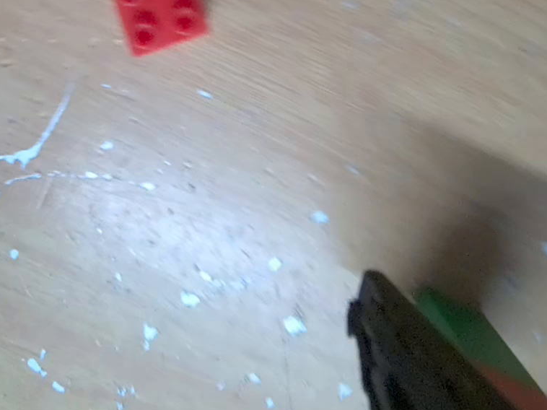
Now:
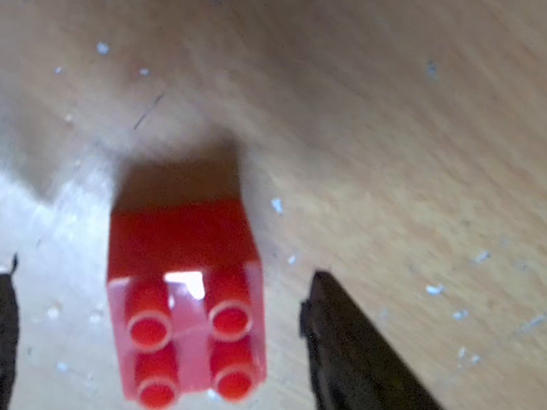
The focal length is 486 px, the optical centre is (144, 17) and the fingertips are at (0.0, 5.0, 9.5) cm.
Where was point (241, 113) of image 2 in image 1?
out of view
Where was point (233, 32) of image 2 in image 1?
out of view
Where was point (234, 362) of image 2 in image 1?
[179, 9]
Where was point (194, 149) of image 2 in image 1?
out of view
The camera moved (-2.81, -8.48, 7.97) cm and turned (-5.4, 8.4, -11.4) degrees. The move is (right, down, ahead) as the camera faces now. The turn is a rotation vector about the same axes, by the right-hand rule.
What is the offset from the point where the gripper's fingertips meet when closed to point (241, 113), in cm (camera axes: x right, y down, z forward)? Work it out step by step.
Same point in image 1: out of view, so can't triangulate
Estimated depth ≈ 10.8 cm
Right of the camera = (x - centre x) * depth / focal length = (241 - 144) * 10.8 / 486 = 2.2 cm
Down from the camera = (y - centre y) * depth / focal length = (113 - 17) * 10.8 / 486 = 2.1 cm
From the fingertips = (right, down, depth) - fingertips = (2.2, 2.1, 10.8) - (0.0, 5.0, 9.5) = (2.2, -2.9, 1.3) cm
Is that point where the fingertips would close? no
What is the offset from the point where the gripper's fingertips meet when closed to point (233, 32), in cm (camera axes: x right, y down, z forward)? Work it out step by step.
Same point in image 1: out of view, so can't triangulate
Estimated depth ≈ 10.3 cm
Right of the camera = (x - centre x) * depth / focal length = (233 - 144) * 10.3 / 486 = 1.9 cm
Down from the camera = (y - centre y) * depth / focal length = (32 - 17) * 10.3 / 486 = 0.3 cm
From the fingertips = (right, down, depth) - fingertips = (1.9, 0.3, 10.3) - (0.0, 5.0, 9.5) = (1.9, -4.7, 0.8) cm
Is that point where the fingertips would close? no
